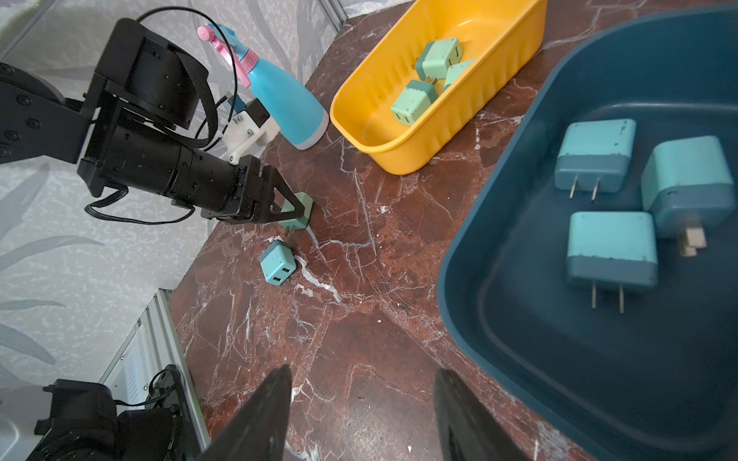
Does the end effector have to travel left to line up with the blue bin at (631, 380)?
no
By how much, and which way, is the teal-blue plug at (278, 260) off to the side of the gripper in millimetres?
left 113
Measure how far the blue bin at (631, 380) sits above or below the gripper's centerline in the wrist view. Use millimetres.
down 57
